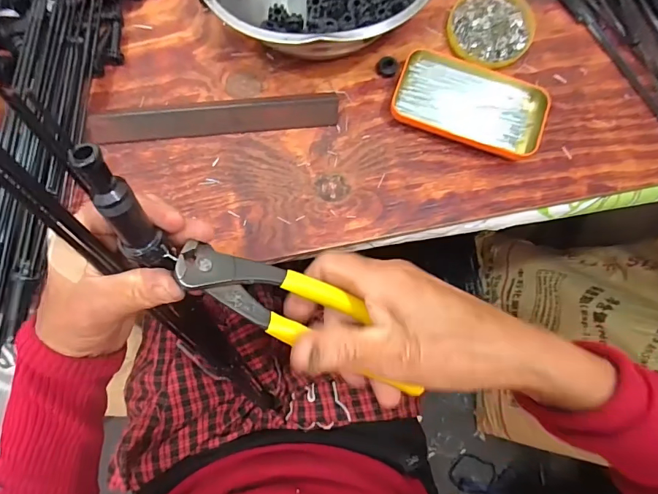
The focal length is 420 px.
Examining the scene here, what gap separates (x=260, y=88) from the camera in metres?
0.438

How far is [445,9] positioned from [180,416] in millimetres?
541

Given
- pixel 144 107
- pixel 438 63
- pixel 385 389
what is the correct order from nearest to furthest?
pixel 385 389
pixel 144 107
pixel 438 63

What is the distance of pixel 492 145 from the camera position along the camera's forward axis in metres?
0.451

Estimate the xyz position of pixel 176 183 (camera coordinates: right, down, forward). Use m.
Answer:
(-0.152, -0.061, 0.407)

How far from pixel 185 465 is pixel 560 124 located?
0.557 meters

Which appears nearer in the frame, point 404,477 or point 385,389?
point 385,389

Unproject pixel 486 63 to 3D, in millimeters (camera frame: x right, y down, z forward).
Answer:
(155, -183, 470)

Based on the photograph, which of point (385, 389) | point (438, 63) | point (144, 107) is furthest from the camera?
point (438, 63)

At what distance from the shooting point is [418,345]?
0.224 m

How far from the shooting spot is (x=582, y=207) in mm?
485

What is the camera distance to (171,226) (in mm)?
216

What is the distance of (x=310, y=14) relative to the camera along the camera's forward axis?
0.449m

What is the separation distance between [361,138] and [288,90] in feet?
0.292

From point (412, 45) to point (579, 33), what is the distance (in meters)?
0.177

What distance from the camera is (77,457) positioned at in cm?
26.9

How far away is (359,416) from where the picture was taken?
52.1cm

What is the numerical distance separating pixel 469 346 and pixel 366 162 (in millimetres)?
254

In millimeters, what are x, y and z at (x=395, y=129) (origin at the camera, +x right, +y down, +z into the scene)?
(63, -115, 445)

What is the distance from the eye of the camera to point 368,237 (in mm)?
421

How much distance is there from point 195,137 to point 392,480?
426mm
